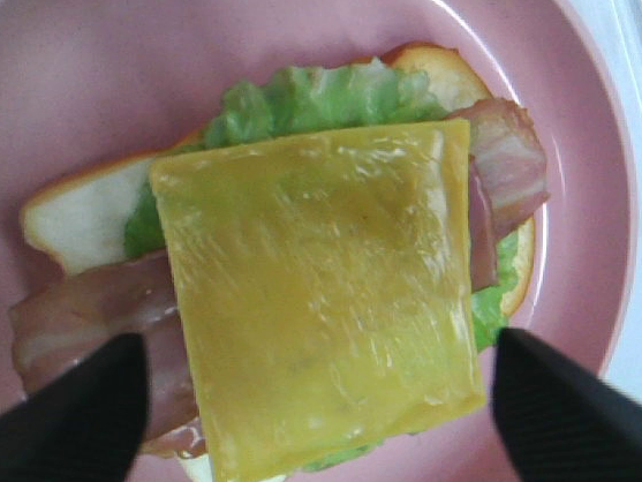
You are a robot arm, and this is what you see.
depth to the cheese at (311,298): 0.133 m
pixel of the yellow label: No yellow label in this image
